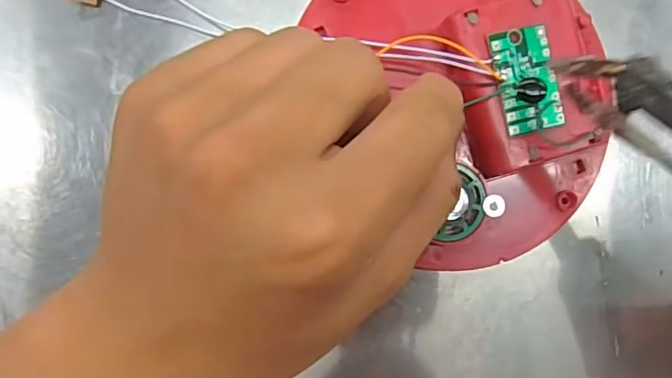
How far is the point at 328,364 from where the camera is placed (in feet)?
1.501

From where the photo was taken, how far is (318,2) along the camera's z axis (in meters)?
0.207

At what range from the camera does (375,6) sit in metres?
0.207

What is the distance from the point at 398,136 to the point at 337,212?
0.027 m

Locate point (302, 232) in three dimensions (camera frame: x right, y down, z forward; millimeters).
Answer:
(-6, 9, 122)

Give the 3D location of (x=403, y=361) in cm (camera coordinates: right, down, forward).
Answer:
(6.0, 14.9, 47.1)

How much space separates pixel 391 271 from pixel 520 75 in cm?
8.2

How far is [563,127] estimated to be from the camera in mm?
189

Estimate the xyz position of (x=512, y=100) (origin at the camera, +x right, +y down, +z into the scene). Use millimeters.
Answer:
(62, -31, 187)

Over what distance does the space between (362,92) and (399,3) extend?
7.2 centimetres

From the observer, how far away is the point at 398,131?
13.7 centimetres

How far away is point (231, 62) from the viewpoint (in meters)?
0.157

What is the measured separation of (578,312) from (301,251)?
243mm

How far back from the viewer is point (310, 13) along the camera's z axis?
0.206 meters

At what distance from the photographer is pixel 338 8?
20.7 centimetres

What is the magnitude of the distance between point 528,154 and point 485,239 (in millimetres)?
38

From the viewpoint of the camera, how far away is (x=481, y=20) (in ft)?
0.622
